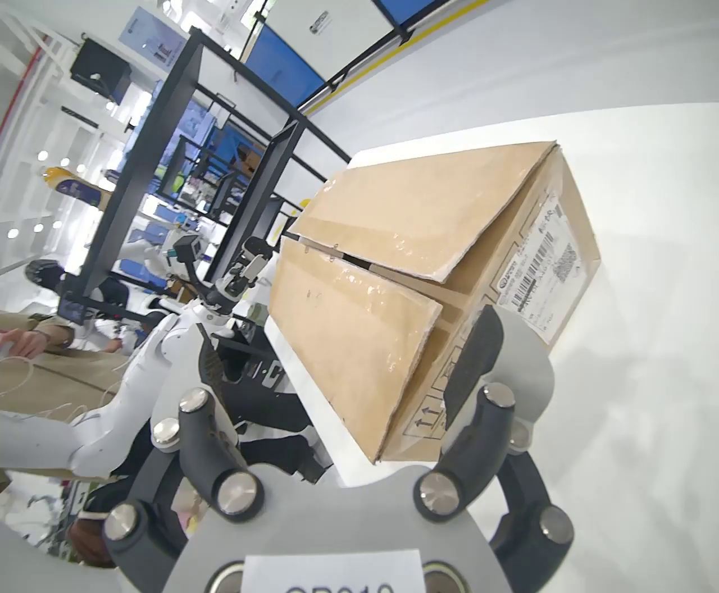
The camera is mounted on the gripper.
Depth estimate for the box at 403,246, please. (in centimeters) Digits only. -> 21.1
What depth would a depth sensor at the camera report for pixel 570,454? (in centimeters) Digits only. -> 22.2
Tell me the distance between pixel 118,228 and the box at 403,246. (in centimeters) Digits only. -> 91.7
